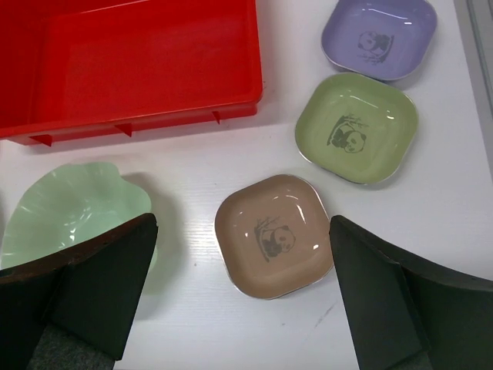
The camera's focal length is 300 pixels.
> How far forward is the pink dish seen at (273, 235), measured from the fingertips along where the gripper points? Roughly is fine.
5 inches
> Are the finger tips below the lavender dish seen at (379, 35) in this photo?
yes
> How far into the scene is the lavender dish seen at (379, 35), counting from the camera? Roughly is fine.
18 inches
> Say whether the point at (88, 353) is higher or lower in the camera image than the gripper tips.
lower
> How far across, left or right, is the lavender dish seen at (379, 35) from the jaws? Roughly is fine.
8 inches to the right
